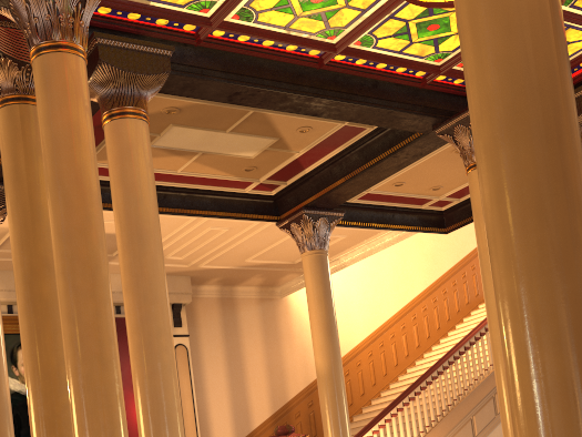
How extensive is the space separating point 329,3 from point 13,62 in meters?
2.58

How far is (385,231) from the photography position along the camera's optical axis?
15.6 m

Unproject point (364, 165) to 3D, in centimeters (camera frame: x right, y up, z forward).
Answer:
(84, 59, 1159)

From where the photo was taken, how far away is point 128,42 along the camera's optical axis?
26.4ft

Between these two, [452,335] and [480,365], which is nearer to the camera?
[480,365]

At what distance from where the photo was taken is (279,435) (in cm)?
1309

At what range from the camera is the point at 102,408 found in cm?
622

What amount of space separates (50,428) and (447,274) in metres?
15.0

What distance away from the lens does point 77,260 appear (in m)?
6.50

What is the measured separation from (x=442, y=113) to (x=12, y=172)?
468cm

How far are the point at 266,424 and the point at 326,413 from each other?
5493 mm

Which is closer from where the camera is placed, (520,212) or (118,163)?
(520,212)

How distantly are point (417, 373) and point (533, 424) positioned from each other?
1620 centimetres

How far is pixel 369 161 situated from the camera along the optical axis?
11503 mm

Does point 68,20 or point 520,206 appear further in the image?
point 68,20

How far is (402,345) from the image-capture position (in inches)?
774

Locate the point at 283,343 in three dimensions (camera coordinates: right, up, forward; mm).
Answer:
(-136, -2310, 18150)

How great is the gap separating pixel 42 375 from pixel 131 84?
244 centimetres

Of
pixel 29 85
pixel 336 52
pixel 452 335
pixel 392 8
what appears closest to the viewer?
pixel 29 85

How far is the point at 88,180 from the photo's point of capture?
6708 millimetres

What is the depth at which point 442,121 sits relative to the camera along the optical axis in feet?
34.2

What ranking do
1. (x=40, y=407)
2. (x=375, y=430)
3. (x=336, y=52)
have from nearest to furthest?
(x=40, y=407) < (x=336, y=52) < (x=375, y=430)

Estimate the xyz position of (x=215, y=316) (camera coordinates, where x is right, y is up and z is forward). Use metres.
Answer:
(-1.35, -1.75, 17.56)
